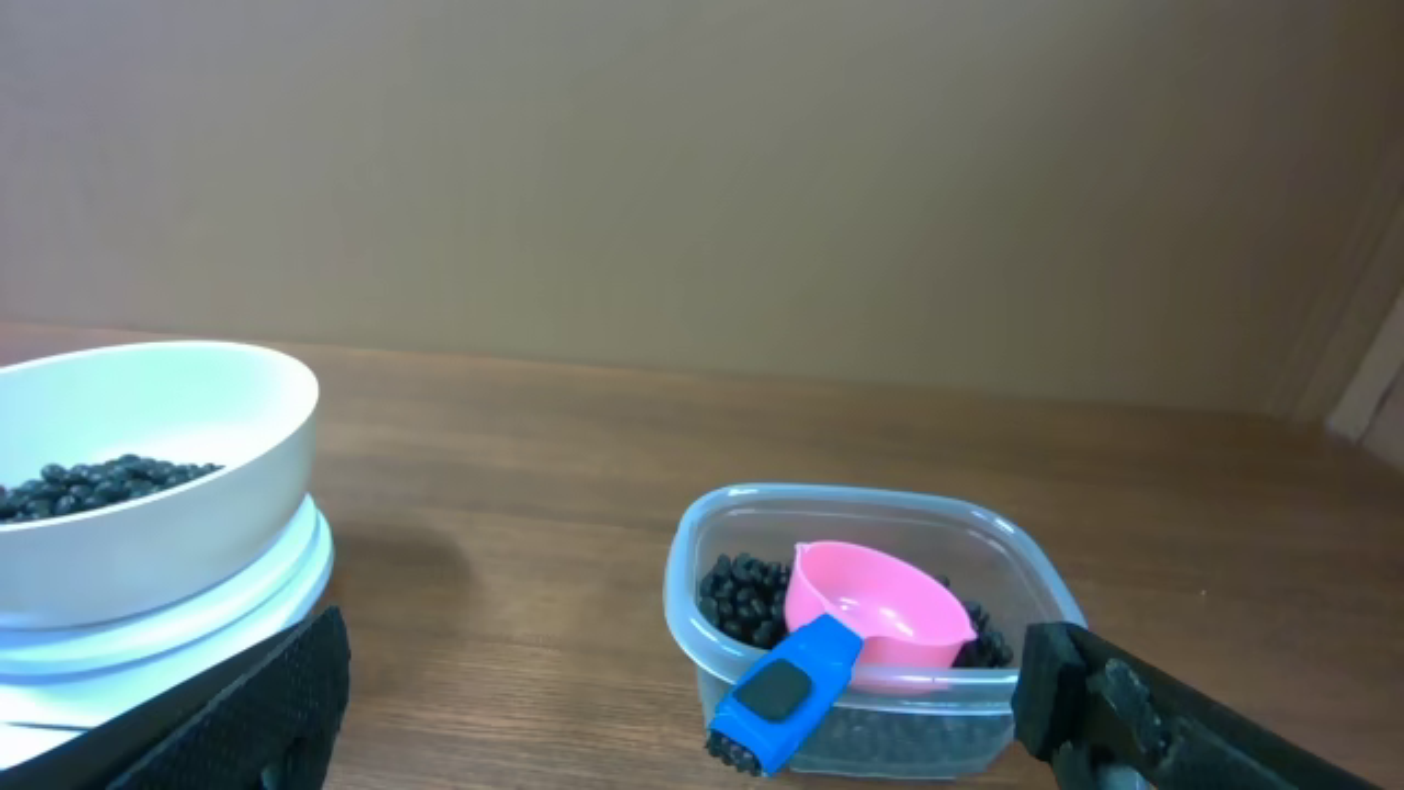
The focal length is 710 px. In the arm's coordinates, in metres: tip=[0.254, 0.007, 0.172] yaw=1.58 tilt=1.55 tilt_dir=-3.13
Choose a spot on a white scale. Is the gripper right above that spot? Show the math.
White scale: at (80, 672)
Where the gripper would land: below the picture
Error right in the picture ≈ -0.227 m
Error up in the picture ≈ 0.124 m
Picture right, in the arm's axes = (cos(yaw), sin(yaw)) = (cos(1.58), sin(1.58)) = (-0.009, 1.000)
Picture up, in the arm's axes = (-sin(yaw), cos(yaw)) = (-1.000, -0.009)
Move = error right * picture right + error up * picture up = -0.227 * (-0.009, 1.000) + 0.124 * (-1.000, -0.009) = (-0.122, -0.228) m
New position = tip + move = (0.254, 0.007) + (-0.122, -0.228) = (0.132, -0.221) m
Distance to move = sqrt((-0.122)^2 + (-0.228)^2) = 0.259 m
Lined up (within 0.02 m)? 0.259 >= 0.02, so no
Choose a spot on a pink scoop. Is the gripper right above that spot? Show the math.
Pink scoop: at (856, 584)
Where the gripper would land: below the picture
Error right in the picture ≈ 0.079 m
Error up in the picture ≈ 0.177 m
Picture right, in the arm's axes = (cos(yaw), sin(yaw)) = (cos(1.58), sin(1.58)) = (-0.009, 1.000)
Picture up, in the arm's axes = (-sin(yaw), cos(yaw)) = (-1.000, -0.009)
Move = error right * picture right + error up * picture up = 0.079 * (-0.009, 1.000) + 0.177 * (-1.000, -0.009) = (-0.178, 0.077) m
New position = tip + move = (0.254, 0.007) + (-0.178, 0.077) = (0.076, 0.084) m
Distance to move = sqrt((-0.178)^2 + 0.077^2) = 0.194 m
Lined up (within 0.02 m)? 0.194 >= 0.02, so no
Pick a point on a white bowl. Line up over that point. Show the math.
White bowl: at (191, 402)
Where the gripper would land: below the picture
Error right in the picture ≈ -0.263 m
Error up in the picture ≈ 0.261 m
Picture right, in the arm's axes = (cos(yaw), sin(yaw)) = (cos(1.58), sin(1.58)) = (-0.009, 1.000)
Picture up, in the arm's axes = (-sin(yaw), cos(yaw)) = (-1.000, -0.009)
Move = error right * picture right + error up * picture up = -0.263 * (-0.009, 1.000) + 0.261 * (-1.000, -0.009) = (-0.259, -0.265) m
New position = tip + move = (0.254, 0.007) + (-0.259, -0.265) = (-0.005, -0.258) m
Distance to move = sqrt((-0.259)^2 + (-0.265)^2) = 0.371 m
Already lined up (within 0.02 m)? 0.371 >= 0.02, so no
